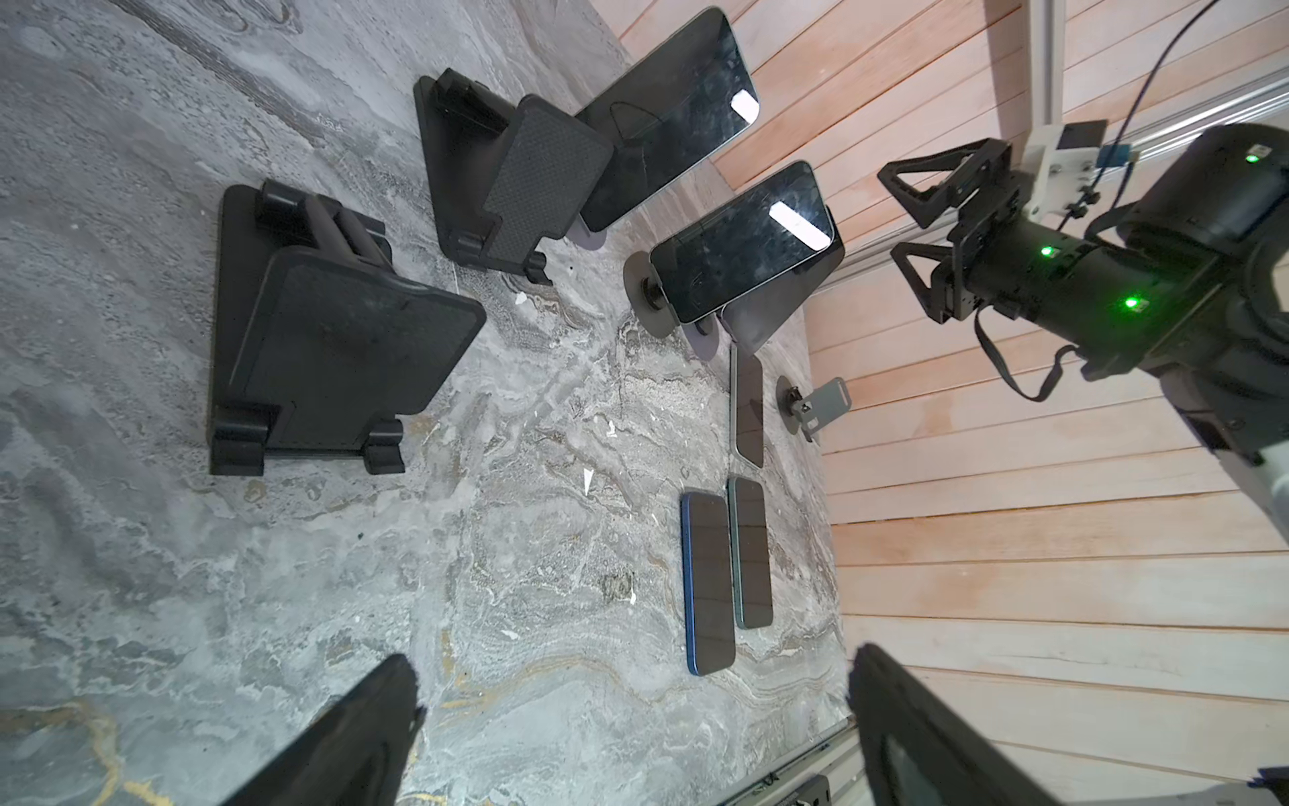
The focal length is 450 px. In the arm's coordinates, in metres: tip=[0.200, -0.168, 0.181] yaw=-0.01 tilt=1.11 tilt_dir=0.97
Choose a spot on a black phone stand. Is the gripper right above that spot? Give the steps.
Black phone stand: at (517, 163)
Where the gripper would land: (332, 642)
Error right in the image ≈ 0.020 m
Error up in the image ≈ 0.224 m
Image right, in the arm's axes = (cos(yaw), sin(yaw)) = (cos(-0.01), sin(-0.01)) = (1.000, -0.010)
Image up, in the arm's axes = (-sin(yaw), cos(yaw)) = (0.010, 1.000)
Move = error right · image right + error up · image up = 0.020 · (1.000, -0.010) + 0.224 · (0.010, 1.000) = (0.022, 0.224) m
New position = tip + move = (0.200, -0.168) + (0.022, 0.224) = (0.222, 0.056) m
Distance to move = √(0.022² + 0.224²) = 0.225 m
Lined up (within 0.02 m)? 0.225 ≥ 0.02, so no
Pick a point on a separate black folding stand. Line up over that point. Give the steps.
Separate black folding stand: at (342, 342)
Where the gripper would land: (332, 642)
Error right in the image ≈ -0.040 m (as if seen from straight overhead; perspective puts the point's pixel right of the landing spot)
Error up in the image ≈ 0.094 m
Image right, in the arm's axes = (cos(yaw), sin(yaw)) = (cos(-0.01), sin(-0.01)) = (1.000, -0.010)
Image up, in the arm's axes = (-sin(yaw), cos(yaw)) = (0.010, 1.000)
Move = error right · image right + error up · image up = -0.040 · (1.000, -0.010) + 0.094 · (0.010, 1.000) = (-0.039, 0.094) m
New position = tip + move = (0.200, -0.168) + (-0.039, 0.094) = (0.161, -0.074) m
Distance to move = √((-0.039)² + 0.094²) = 0.102 m
Already lined up (within 0.02 m)? 0.102 ≥ 0.02, so no
